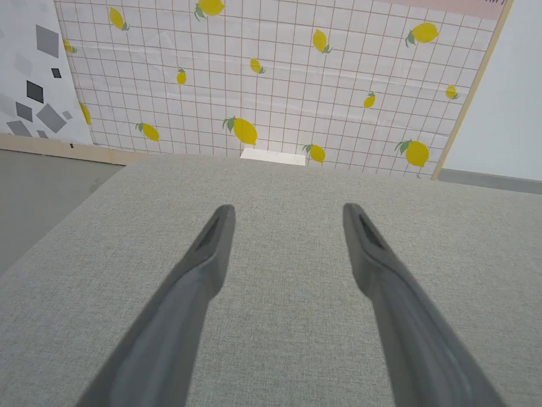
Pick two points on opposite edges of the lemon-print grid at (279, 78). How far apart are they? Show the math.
Real span ≈ 121.8 cm
Edges: (70, 59), (465, 95)
Apparent span = √((465 - 70)² + (95 - 59)²) = 397 px
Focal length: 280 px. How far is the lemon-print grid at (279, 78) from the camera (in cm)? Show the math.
Depth = focal length · real span / apparent span = 280 · 121.8 / 397 = 85.9 cm
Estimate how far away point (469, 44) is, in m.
0.735
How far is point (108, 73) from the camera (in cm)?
85.6
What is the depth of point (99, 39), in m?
0.799
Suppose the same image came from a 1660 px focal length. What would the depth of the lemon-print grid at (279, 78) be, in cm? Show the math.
Depth = focal length · real span / apparent span = 1660 · 121.8 / 397 = 509.3 cm
